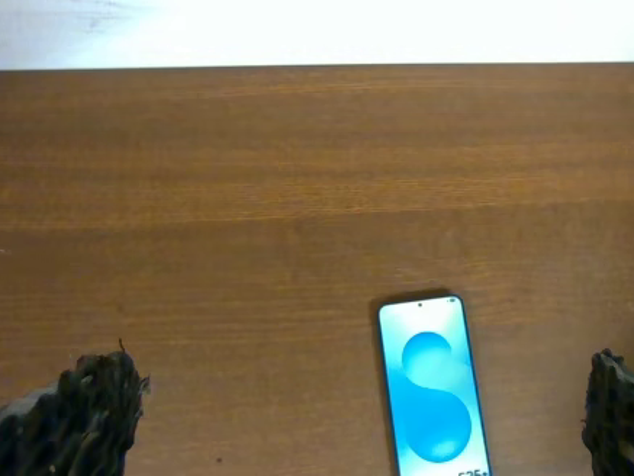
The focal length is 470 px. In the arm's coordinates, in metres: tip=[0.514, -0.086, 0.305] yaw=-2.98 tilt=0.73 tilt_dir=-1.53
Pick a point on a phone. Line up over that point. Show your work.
Phone: pixel (437, 425)
Spot straight below the gripper: (331, 353)
Gap right in the image ≈ 0.088 m
Gap up in the image ≈ -0.058 m
Image right, in the arm's axes = (cos(yaw), sin(yaw)) = (cos(-2.98), sin(-2.98)) = (-0.987, -0.161)
Image up, in the arm's axes = (-sin(yaw), cos(yaw)) = (0.161, -0.987)
Move = gap right · image right + gap up · image up = 0.088 · (-0.987, -0.161) + (-0.058) · (0.161, -0.987) = (-0.096, 0.043) m
Target = tip + move = (0.514, -0.086) + (-0.096, 0.043) = (0.418, -0.043) m
Length of the move = √((-0.096)² + 0.043²) = 0.105 m
Already lined up (within 0.02 m)? 0.105 ≥ 0.02, so no
